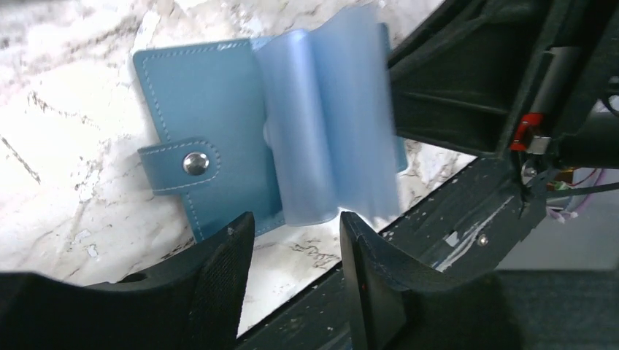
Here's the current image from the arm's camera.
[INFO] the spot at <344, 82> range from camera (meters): 0.138
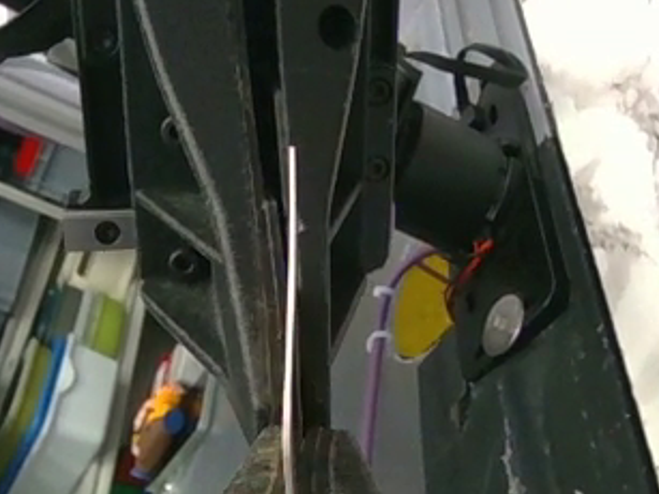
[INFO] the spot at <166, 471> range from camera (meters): 0.868
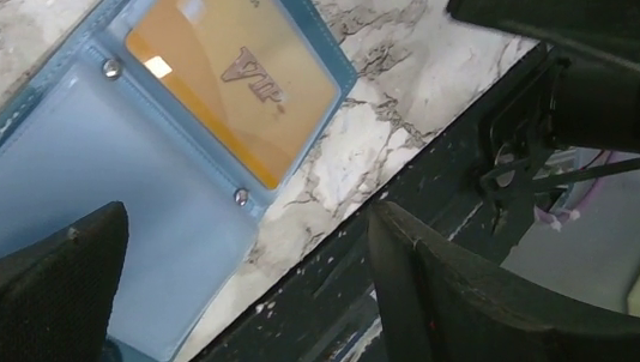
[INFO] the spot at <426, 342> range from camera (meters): 0.100
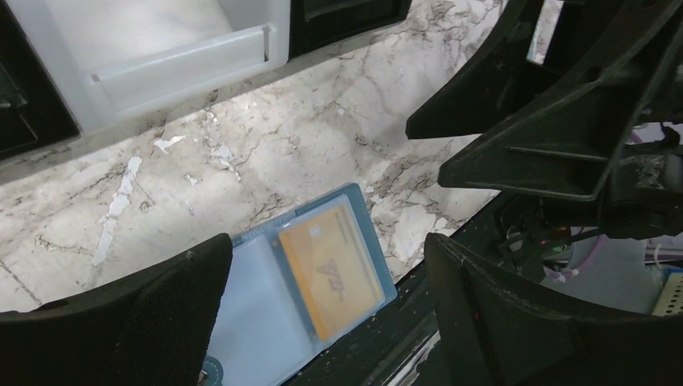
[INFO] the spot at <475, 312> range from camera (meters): 0.092
